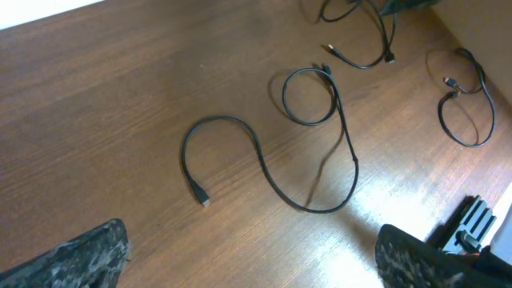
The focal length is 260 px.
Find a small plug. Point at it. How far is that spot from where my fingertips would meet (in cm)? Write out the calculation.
Where the fingertips would meet: pixel (254, 236), depth: about 9.5 cm
Small plug: pixel (202, 196), depth: about 41.7 cm
Forward = object depth - fingertip depth = 41.7 - 9.5 = 32.2 cm
Right of the fingertips: about -8.7 cm
Down from the fingertips: about 5.0 cm
Straight-line distance = sqrt(forward^2 + right^2 + down^2) = sqrt(32.2^2 + (-8.7)^2 + 5.0^2) = 33.7 cm
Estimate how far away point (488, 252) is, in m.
0.376
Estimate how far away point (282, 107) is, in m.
0.511
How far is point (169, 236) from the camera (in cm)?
39.0
